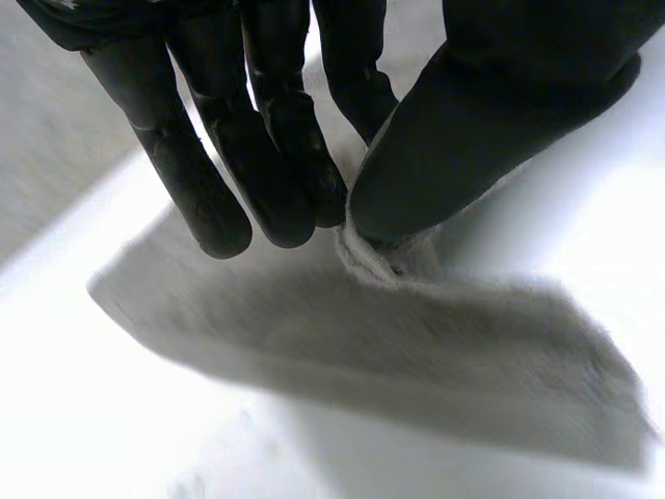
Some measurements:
- the spot at (x=27, y=346) range from camera: 36.4 centimetres
- camera distance the spot at (x=6, y=164) minus the spot at (x=56, y=369): 24.8 centimetres
- camera range to the spot at (x=42, y=261): 50.4 centimetres
- the spot at (x=73, y=255) z-depth: 45.9 centimetres
- shallower of the spot at (x=106, y=153) and the spot at (x=108, y=231): the spot at (x=108, y=231)
